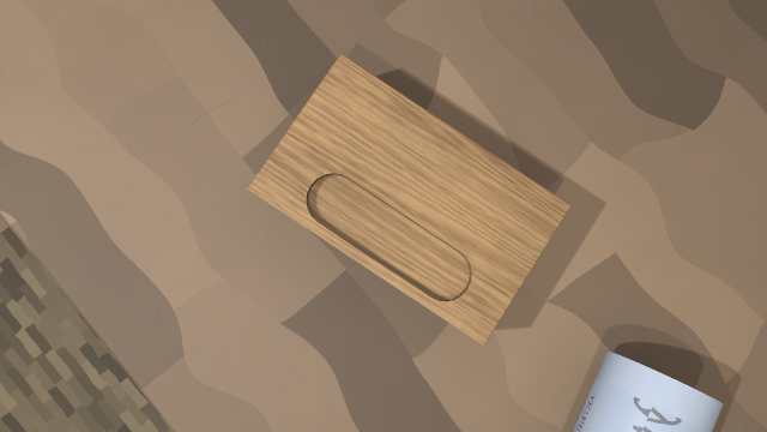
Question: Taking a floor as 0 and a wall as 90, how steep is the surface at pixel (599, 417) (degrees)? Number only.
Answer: 71

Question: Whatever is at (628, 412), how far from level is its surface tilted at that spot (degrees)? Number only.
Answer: 46

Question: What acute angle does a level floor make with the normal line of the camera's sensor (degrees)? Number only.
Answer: 85

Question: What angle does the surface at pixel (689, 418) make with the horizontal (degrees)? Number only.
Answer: 5

